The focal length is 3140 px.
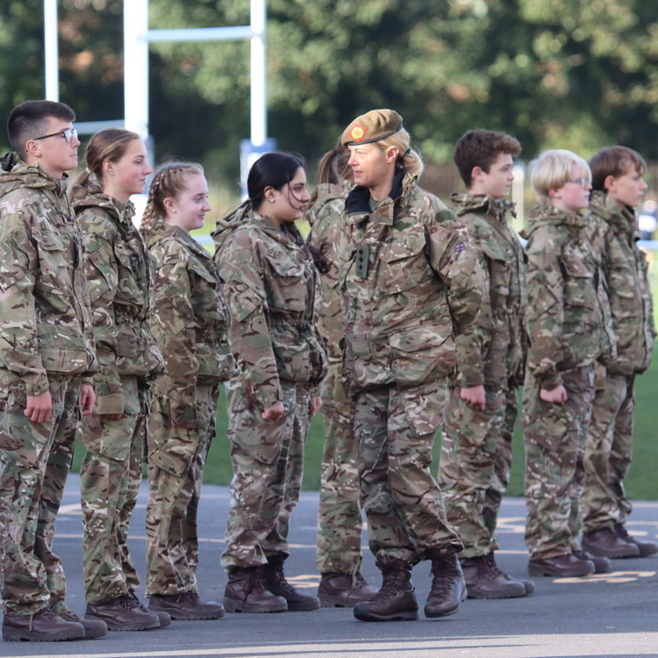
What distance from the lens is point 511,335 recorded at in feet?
50.8

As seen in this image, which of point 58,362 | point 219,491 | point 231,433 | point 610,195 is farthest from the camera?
point 219,491

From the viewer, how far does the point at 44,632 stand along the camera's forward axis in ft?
38.7

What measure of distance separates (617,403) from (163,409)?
4959 mm

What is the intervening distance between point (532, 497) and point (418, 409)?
3507 mm

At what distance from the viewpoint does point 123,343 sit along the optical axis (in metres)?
12.9

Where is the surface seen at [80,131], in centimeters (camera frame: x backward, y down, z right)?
(-7681, -484, -608)

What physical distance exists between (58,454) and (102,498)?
1.53ft

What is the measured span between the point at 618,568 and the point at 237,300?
378cm

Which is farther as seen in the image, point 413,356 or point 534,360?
point 534,360

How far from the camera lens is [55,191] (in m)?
12.1

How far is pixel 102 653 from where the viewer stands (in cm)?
1120

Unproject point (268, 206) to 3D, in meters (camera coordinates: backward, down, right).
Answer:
(-14.48, -0.56, -0.28)

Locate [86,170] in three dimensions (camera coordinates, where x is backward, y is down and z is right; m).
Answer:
(-13.32, -0.67, -1.03)

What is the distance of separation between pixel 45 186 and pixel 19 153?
389mm

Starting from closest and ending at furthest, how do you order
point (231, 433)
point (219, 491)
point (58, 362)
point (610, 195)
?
point (58, 362), point (231, 433), point (610, 195), point (219, 491)

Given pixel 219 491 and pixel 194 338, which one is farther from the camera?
pixel 219 491

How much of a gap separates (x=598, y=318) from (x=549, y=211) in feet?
2.33

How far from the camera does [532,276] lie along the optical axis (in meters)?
16.3

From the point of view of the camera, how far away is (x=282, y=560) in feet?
48.4

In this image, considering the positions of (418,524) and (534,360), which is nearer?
(418,524)

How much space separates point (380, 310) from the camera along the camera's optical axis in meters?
13.5

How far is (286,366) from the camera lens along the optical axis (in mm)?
14281
